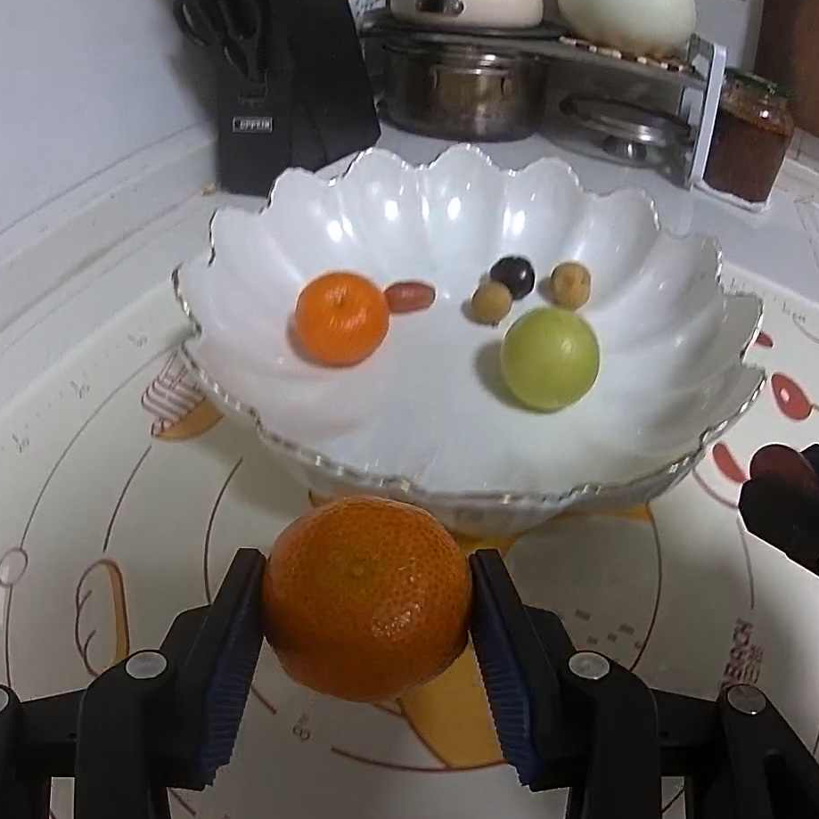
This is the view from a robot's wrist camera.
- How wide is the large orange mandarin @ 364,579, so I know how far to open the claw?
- 1.7in
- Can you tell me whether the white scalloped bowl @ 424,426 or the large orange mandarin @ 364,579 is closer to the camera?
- The large orange mandarin
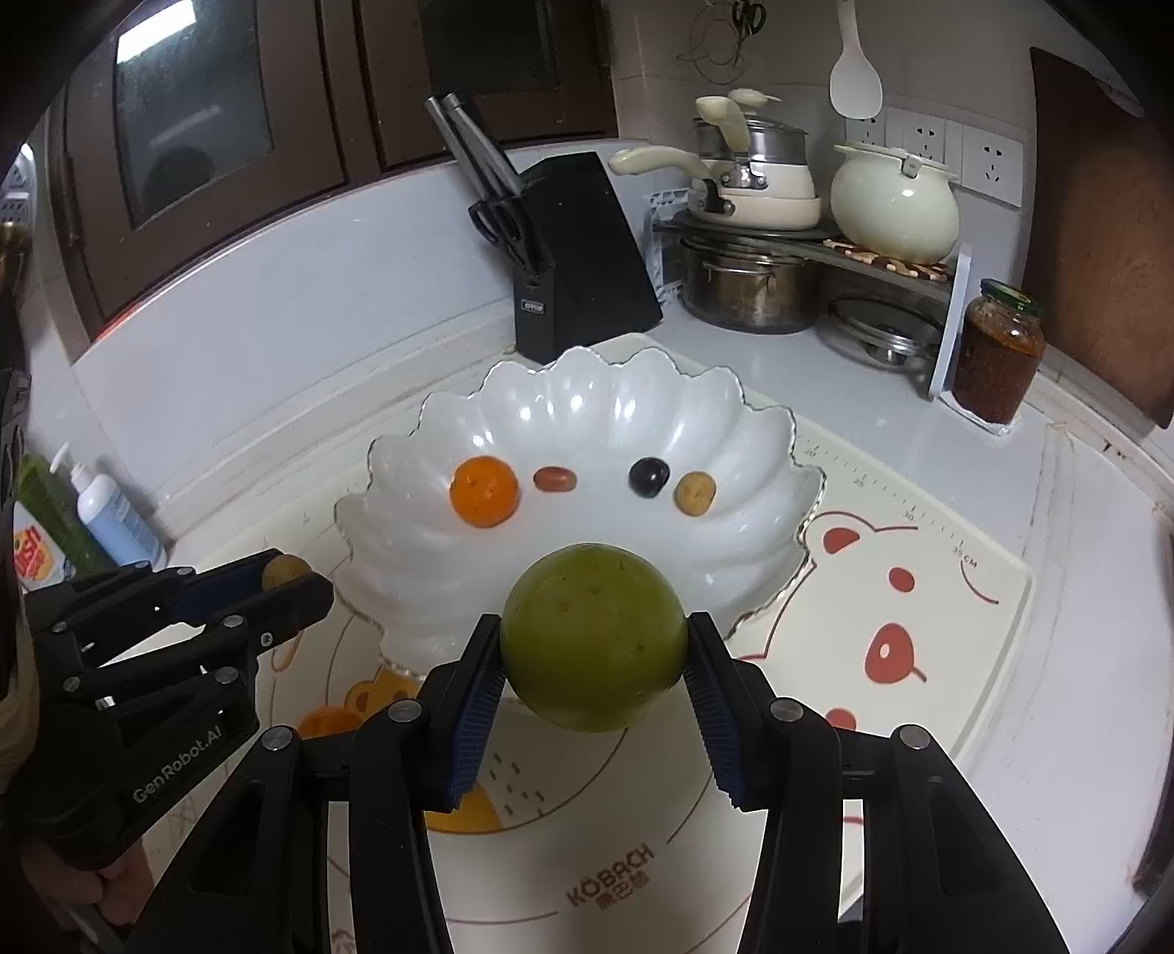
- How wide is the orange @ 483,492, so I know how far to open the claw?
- 1.9in
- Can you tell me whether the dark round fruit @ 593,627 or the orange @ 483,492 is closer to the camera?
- The dark round fruit
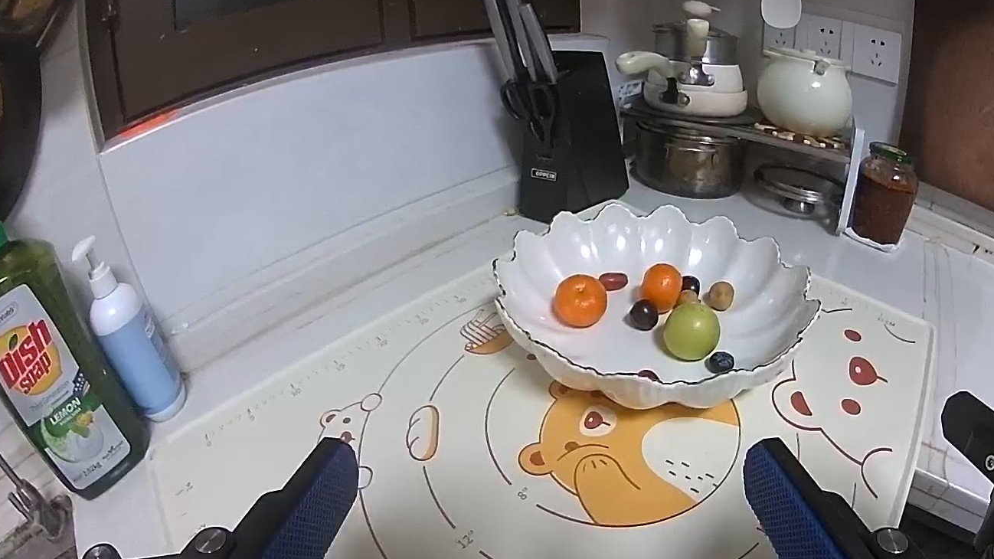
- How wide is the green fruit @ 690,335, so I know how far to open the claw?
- 1.9in
